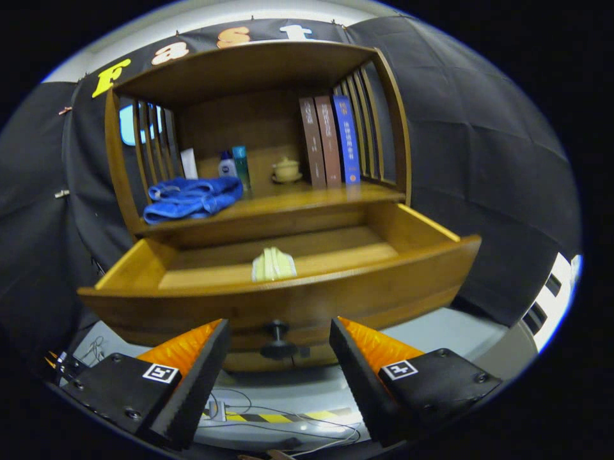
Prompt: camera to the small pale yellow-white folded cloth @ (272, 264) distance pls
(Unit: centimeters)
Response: 34.2

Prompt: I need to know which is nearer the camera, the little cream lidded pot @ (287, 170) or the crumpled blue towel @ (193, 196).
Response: crumpled blue towel

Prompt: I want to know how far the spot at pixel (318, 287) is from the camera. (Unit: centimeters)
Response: 15.9

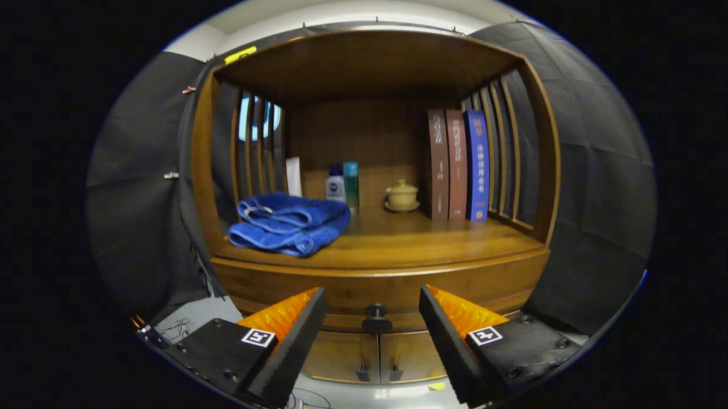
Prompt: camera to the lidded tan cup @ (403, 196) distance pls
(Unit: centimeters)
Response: 45.6

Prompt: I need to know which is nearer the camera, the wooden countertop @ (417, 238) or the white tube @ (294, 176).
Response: wooden countertop

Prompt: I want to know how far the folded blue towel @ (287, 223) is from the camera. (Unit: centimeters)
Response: 29.4

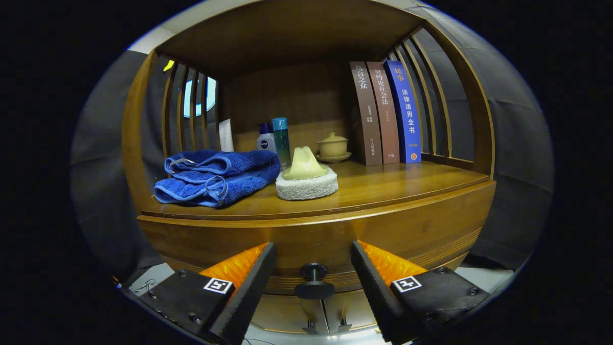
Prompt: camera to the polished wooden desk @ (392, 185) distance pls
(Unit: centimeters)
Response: 18.4

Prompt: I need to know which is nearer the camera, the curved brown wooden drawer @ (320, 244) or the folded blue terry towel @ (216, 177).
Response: curved brown wooden drawer

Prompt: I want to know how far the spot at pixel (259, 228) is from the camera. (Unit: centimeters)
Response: 13.4

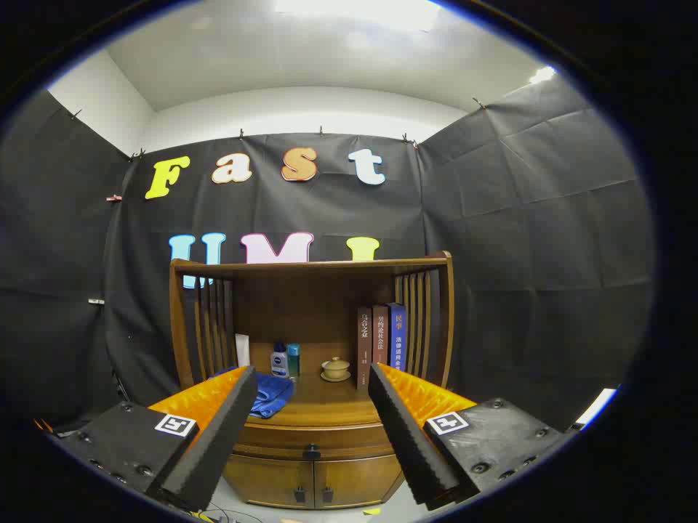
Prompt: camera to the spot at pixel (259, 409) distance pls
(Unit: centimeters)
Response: 38.6

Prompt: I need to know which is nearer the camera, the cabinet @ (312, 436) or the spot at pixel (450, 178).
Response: cabinet @ (312, 436)

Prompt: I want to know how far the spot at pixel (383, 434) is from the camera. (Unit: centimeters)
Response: 36.3

